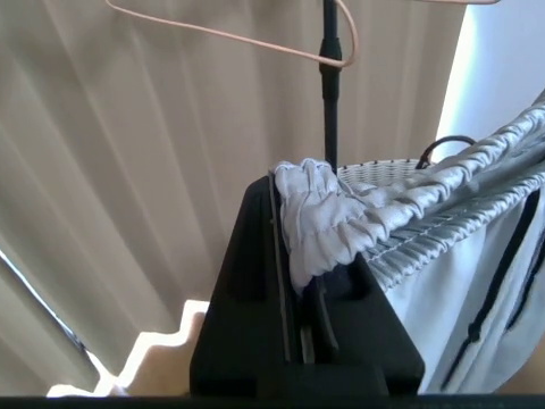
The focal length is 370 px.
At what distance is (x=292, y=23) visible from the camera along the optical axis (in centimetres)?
77.2

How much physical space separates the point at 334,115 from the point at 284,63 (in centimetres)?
28.4

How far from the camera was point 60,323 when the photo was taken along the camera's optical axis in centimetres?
81.4

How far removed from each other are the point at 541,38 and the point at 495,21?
126 mm

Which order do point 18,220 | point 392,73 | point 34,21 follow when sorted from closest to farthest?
1. point 34,21
2. point 18,220
3. point 392,73

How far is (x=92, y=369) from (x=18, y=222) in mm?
504

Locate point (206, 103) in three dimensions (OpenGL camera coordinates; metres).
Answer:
(-0.139, 0.210, -0.761)

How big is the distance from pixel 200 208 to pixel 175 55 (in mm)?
348

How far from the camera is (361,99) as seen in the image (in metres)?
1.022

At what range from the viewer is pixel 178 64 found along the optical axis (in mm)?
686

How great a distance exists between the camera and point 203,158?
0.827 metres

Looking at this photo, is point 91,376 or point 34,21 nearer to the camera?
point 34,21

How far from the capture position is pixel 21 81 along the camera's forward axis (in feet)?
1.769

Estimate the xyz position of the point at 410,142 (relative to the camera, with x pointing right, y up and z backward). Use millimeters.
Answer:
(479, 217, -1307)

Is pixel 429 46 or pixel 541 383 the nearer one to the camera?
pixel 541 383

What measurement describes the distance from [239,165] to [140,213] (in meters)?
0.254

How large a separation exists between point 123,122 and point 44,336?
526 millimetres

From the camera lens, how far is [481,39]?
112.3 cm

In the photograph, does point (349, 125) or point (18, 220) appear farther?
point (349, 125)

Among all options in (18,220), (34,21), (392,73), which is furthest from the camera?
(392,73)

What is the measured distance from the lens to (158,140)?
71.5 cm

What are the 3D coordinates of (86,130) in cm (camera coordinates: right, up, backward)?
(-33.8, 13.6, -65.2)

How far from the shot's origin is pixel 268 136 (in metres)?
0.885
